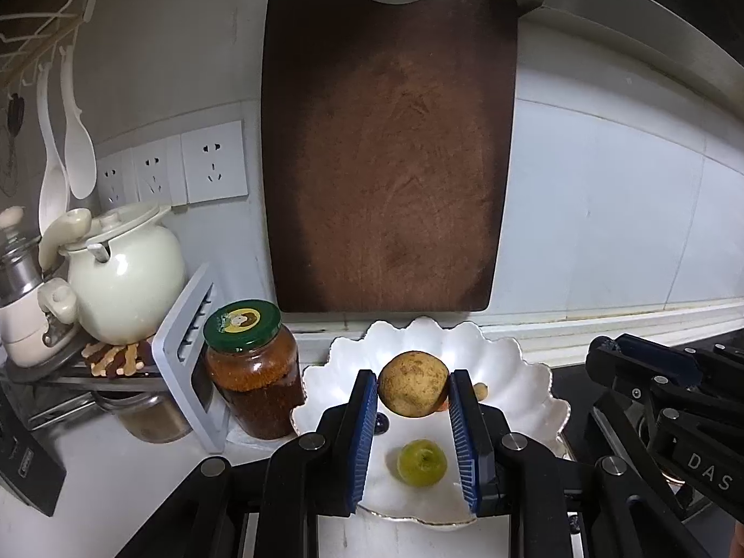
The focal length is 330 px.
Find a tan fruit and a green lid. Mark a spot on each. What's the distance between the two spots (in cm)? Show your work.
Tan fruit: at (414, 376), depth ≈ 11.7 cm
Green lid: at (245, 325), depth ≈ 29.0 cm
Gap across the image ≈ 16.0 cm
Depth gap = 29.0 - 11.7 = 17.3 cm
Distance = √(gap across the image² + depth gap²) = √(16.0² + 17.3²) = 23.6 cm
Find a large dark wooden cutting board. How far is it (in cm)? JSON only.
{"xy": [387, 107], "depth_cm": 29.5}
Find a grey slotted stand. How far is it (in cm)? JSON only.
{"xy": [178, 340], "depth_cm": 25.2}
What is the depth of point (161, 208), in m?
0.281
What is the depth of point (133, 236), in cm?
23.7
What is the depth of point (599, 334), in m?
0.500
